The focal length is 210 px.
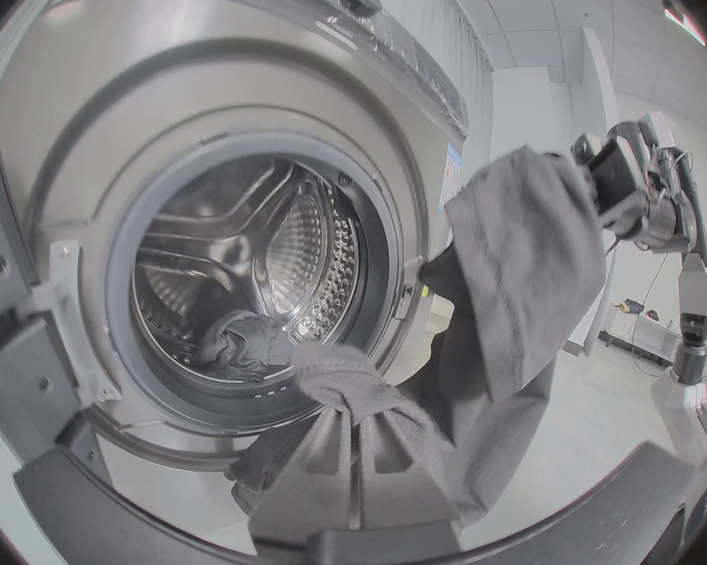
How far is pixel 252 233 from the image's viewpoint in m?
0.421

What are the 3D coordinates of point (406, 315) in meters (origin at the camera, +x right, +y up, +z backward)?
(0.091, -0.057, -0.363)

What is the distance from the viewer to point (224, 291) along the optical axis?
0.418 meters

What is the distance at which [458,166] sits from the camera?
1.106 feet

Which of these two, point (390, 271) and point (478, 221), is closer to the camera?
point (478, 221)

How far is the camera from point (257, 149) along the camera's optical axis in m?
0.135

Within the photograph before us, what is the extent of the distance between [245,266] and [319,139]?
1.134 feet

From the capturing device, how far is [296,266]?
521mm

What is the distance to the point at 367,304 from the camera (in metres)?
0.339

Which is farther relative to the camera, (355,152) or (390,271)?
(390,271)

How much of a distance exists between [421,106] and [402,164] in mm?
89

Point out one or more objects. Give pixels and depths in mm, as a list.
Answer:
- drum [243, 347]: 288 mm

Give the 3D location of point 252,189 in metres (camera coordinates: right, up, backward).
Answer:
(-0.211, 0.195, -0.400)

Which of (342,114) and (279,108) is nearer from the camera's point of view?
(279,108)

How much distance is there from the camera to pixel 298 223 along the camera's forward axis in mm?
501

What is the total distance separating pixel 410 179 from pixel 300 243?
330 mm

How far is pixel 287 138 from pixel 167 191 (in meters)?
0.098

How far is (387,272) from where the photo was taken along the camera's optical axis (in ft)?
0.976
